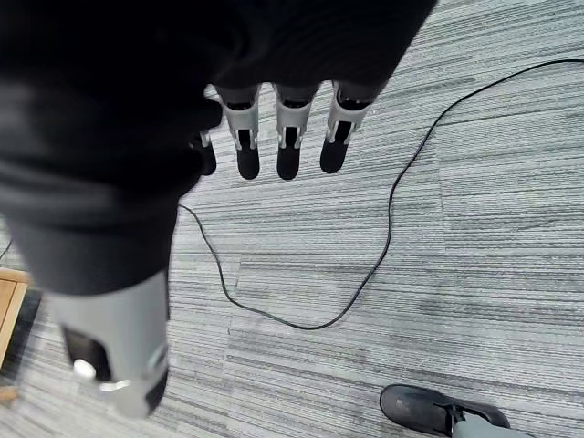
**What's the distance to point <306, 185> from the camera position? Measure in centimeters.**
65.2 centimeters.

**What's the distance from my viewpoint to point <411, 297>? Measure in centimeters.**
51.0 centimeters.

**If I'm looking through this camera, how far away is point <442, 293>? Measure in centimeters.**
49.5 centimeters.

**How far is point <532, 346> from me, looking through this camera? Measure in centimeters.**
43.5 centimeters.

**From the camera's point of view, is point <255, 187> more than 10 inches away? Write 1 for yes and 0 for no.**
1

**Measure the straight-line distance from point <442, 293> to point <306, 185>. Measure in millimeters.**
347 millimeters.

